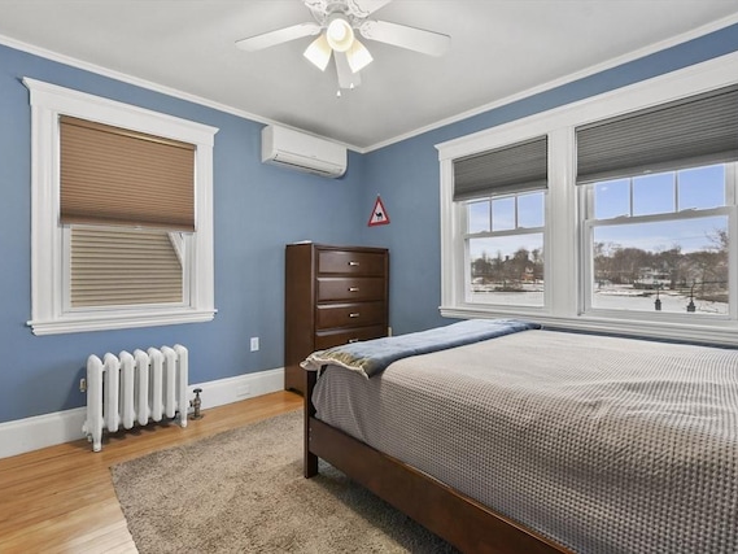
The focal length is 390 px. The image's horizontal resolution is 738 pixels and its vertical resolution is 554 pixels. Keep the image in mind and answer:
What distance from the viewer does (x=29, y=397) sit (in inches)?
94.2

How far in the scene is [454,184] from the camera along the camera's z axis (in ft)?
11.2

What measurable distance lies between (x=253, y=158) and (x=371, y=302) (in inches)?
65.7

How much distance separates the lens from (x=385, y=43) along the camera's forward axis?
211 centimetres

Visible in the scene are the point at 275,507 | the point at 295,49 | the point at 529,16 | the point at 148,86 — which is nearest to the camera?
the point at 275,507

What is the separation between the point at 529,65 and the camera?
8.32ft

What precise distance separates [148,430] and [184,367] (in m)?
0.45

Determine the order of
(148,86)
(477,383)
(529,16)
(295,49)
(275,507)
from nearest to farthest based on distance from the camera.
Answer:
1. (477,383)
2. (275,507)
3. (529,16)
4. (295,49)
5. (148,86)

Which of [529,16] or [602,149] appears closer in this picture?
[529,16]

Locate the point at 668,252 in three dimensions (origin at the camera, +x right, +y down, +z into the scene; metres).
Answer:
(1.89, -0.15, 2.39)

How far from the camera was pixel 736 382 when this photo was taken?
127 cm

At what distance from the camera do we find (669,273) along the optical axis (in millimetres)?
2380

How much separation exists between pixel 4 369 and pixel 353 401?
84.2 inches

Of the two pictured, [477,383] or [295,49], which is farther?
[295,49]

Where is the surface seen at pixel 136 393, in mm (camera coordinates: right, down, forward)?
(-1532, 774, 2619)

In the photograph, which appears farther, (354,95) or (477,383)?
(354,95)

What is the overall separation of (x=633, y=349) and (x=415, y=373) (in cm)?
112

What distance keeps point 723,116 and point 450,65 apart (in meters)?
1.57

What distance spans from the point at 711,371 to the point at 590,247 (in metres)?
1.43

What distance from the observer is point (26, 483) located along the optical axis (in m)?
2.01

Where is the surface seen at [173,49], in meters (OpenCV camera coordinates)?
(-1.19, -1.38, 2.41)

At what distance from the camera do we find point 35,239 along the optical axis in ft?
7.91

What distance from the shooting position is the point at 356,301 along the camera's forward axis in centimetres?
361
